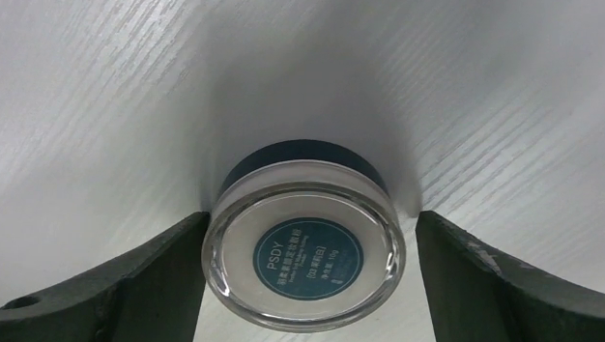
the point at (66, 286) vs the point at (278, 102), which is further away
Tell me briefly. The point at (278, 102) sits farther back.
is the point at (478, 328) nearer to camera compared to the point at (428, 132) Yes.
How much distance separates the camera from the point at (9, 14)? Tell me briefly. Somewhere near 117 mm.
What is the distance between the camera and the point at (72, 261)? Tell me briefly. I'd say 161 mm.
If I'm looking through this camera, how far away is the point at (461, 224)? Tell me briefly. 155 mm or so.
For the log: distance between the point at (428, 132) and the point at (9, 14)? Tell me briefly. I get 127 mm.
